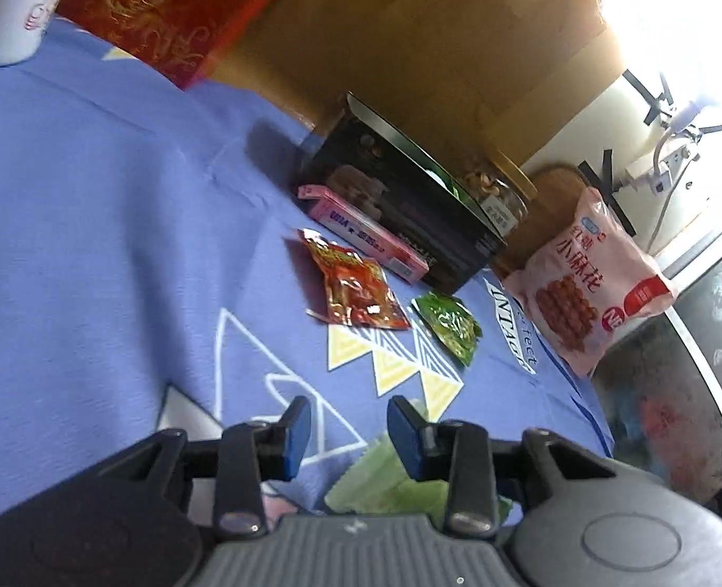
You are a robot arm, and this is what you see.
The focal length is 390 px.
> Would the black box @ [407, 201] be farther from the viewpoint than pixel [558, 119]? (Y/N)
N
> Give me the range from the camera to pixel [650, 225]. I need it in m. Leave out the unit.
0.615
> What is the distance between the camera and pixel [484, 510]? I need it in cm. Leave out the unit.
6.2
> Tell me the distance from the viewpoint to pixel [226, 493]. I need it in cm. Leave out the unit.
6.6
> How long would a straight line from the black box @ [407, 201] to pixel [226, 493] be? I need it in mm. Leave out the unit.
296
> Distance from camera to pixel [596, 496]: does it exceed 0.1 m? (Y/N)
N
